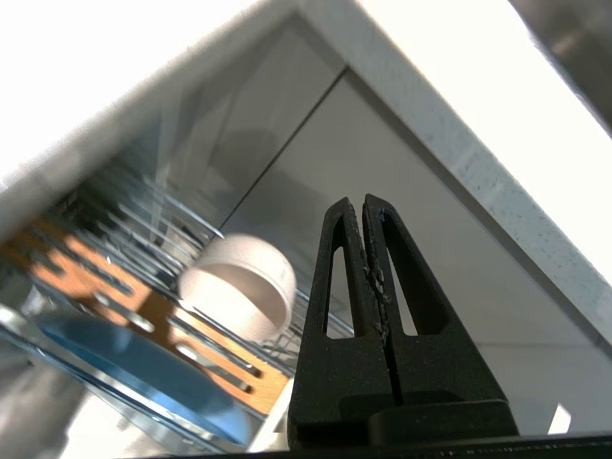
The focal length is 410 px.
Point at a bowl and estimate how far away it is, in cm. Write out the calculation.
Location: (238, 290)
Edges: (199, 257), (292, 313)
Span in the image = √((292 − 199)² + (313 − 257)²) = 109 px
Actual span ≈ 11.2 cm
Depth = focal length × actual span ÷ span in the image = 410 × 11.2 ÷ 109 = 42.1 cm
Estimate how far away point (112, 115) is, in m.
0.184
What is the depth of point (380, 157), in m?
0.361
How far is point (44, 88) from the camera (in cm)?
16.5
